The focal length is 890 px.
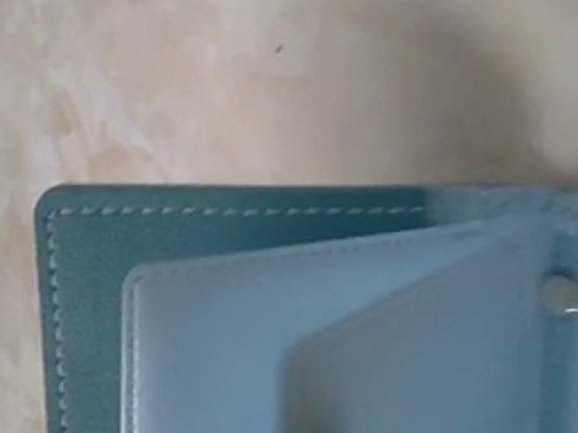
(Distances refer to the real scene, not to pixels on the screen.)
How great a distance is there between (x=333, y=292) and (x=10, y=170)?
8.35 inches

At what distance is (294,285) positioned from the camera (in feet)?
0.307

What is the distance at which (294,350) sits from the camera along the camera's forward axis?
0.308 ft

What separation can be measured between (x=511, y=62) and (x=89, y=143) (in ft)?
0.445

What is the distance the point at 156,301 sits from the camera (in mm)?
88

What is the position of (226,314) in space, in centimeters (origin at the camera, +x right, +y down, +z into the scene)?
(-0.6, 1.0, 9.0)

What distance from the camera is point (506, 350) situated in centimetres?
12.1

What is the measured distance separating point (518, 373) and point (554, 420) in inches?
0.46

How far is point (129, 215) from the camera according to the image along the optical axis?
105 millimetres

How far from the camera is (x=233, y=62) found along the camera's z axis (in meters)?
0.187

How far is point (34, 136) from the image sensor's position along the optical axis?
0.871 feet

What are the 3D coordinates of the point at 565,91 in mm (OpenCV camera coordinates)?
(40, -18, 131)

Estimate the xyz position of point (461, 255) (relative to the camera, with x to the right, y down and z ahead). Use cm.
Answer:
(2.1, 0.5, 11.3)

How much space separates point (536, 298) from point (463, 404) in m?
0.021

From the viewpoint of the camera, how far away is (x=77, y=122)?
0.244m

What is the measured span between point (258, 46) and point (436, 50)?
0.046 m

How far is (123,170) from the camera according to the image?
0.228 m

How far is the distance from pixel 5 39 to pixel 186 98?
9.9cm
